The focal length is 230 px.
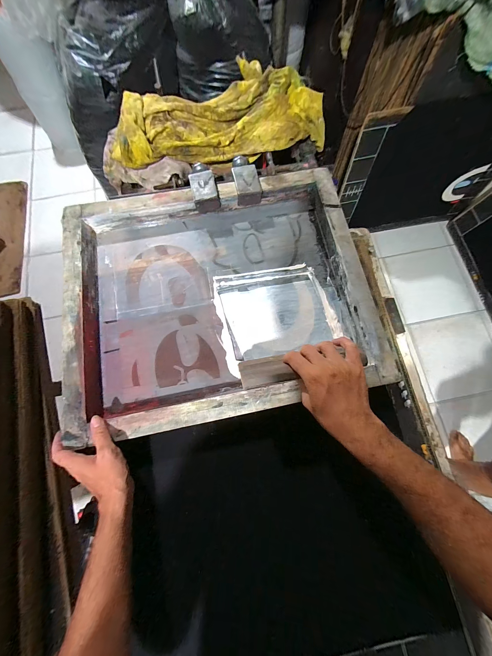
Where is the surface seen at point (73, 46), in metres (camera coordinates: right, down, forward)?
(-0.548, -0.892, 0.744)

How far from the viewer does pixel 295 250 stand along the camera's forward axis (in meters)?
0.51

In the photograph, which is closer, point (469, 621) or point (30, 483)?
point (469, 621)

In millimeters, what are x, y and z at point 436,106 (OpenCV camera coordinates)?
(667, -779, 823)

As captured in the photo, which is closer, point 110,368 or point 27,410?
point 110,368

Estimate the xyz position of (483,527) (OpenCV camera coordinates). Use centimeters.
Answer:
(23.4, 19.7, 23.1)

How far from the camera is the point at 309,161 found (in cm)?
60.6

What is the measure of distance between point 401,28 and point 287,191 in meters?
0.85

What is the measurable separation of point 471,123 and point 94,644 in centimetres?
166.8

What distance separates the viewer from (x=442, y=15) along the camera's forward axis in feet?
2.10

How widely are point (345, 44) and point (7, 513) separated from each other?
170.0 cm

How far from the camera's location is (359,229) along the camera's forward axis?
21.04 inches

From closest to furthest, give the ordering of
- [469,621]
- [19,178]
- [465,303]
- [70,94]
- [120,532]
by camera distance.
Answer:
[120,532], [469,621], [70,94], [465,303], [19,178]

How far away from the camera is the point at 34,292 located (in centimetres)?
128.5

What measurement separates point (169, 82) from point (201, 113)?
58.7cm

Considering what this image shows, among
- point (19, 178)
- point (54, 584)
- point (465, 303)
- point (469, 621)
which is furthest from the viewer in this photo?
point (19, 178)

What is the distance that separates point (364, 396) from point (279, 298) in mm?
249

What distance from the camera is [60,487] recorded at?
0.55m

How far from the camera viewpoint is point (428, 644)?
0.35 metres

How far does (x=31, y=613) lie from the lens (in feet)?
1.42

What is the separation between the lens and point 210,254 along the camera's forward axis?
511mm

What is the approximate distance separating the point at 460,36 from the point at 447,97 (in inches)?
6.80

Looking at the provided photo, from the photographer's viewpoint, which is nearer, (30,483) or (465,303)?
(30,483)
